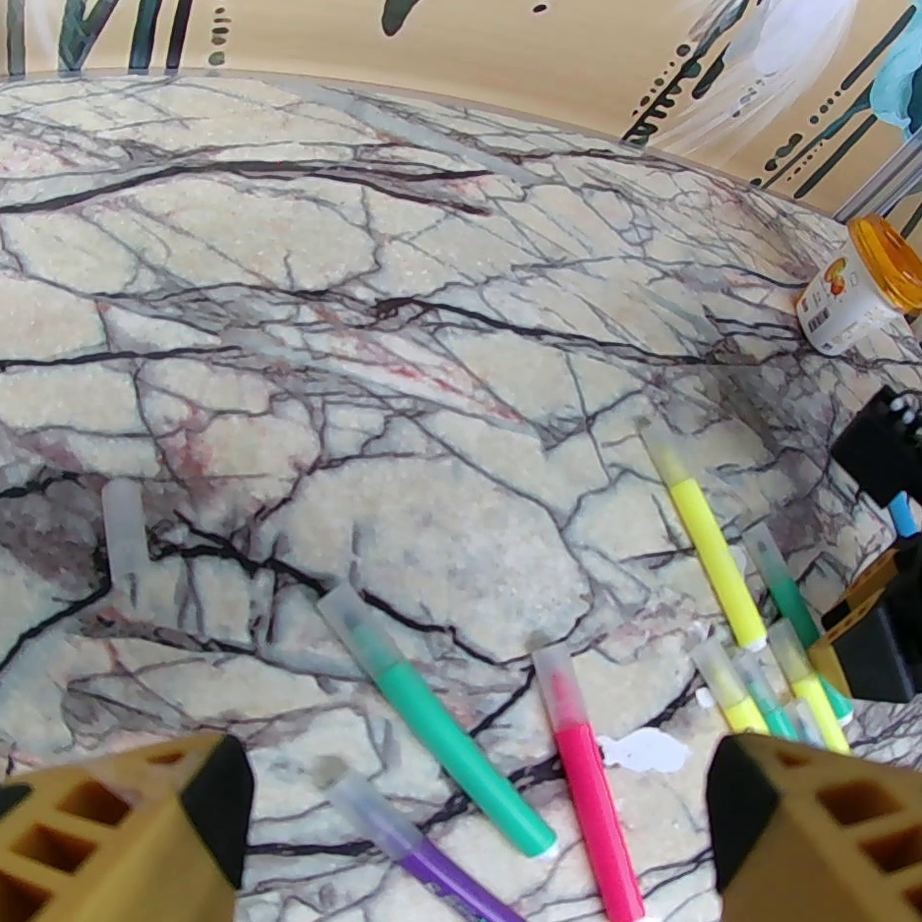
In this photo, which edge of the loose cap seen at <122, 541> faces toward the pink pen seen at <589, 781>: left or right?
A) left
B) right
B
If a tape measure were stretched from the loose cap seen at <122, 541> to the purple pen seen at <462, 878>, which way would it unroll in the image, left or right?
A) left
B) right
B
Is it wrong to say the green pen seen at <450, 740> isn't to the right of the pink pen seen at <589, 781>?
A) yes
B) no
B
